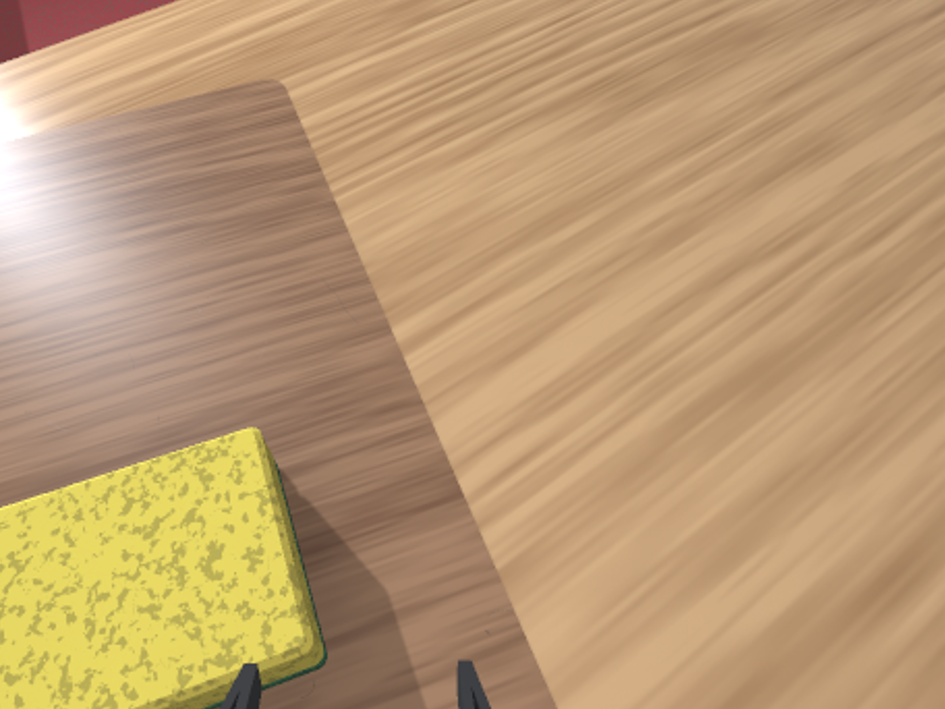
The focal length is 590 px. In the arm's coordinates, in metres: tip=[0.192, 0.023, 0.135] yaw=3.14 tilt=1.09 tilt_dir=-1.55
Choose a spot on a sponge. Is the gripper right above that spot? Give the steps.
Sponge: pixel (86, 622)
Where the gripper would land if lowered vertically: (376, 697)
Offset right in the picture: about -0.077 m
Offset up in the picture: about 0.017 m
Picture right, in the arm's axes = (cos(yaw), sin(yaw)) = (cos(3.14), sin(3.14)) = (-1.000, 0.002)
Picture up, in the arm's axes = (-sin(yaw), cos(yaw)) = (-0.002, -1.000)
Move = offset right * picture right + offset up * picture up = -0.077 * (-1.000, 0.002) + 0.017 * (-0.002, -1.000) = (0.077, -0.017) m
Target = tip + move = (0.192, 0.023) + (0.077, -0.017) = (0.269, 0.006) m
Length of the move = sqrt(0.077^2 + (-0.017)^2) = 0.079 m
Lined up (within 0.02 m)? 0.079 >= 0.02, so no
